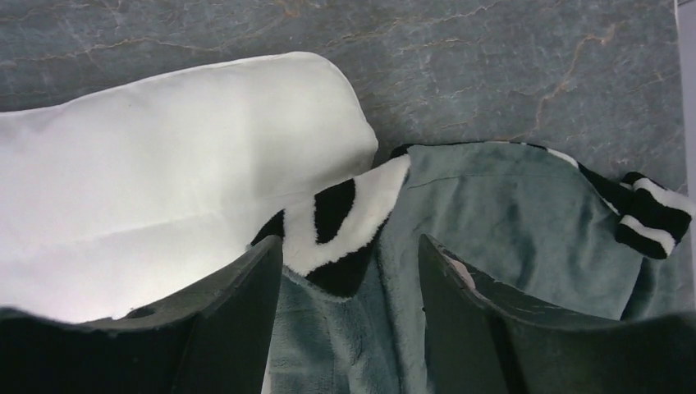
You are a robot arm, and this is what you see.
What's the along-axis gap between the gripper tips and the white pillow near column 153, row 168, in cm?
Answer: 8.5
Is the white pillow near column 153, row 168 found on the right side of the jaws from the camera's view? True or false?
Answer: false
